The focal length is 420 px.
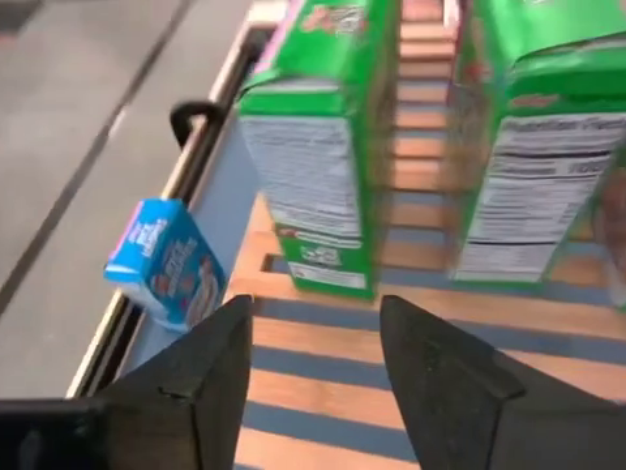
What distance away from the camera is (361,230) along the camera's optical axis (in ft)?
0.564

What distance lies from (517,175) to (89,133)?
222.9 centimetres

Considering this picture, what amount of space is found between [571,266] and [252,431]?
0.563 ft

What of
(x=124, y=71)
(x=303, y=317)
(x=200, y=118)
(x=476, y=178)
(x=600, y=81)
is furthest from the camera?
(x=124, y=71)

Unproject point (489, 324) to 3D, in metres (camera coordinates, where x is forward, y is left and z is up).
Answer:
(0.202, -0.082, -0.042)

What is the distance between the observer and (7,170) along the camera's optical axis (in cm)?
190.8

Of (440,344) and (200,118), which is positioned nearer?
(440,344)

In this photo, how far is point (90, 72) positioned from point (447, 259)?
2660 mm

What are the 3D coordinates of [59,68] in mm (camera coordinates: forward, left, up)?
(2383, 1508, 989)

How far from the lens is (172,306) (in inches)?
13.23

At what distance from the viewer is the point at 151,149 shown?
6.108 ft

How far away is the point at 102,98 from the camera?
215.2 centimetres

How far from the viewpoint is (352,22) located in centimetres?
13.6

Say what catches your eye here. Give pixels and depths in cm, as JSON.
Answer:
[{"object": "green boxes", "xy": [322, 144], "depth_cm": 14.1}]

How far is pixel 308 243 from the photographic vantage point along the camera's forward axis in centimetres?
18.6

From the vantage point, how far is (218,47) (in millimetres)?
2283

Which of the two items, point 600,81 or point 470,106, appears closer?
point 600,81

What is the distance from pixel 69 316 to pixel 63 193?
2.089 ft
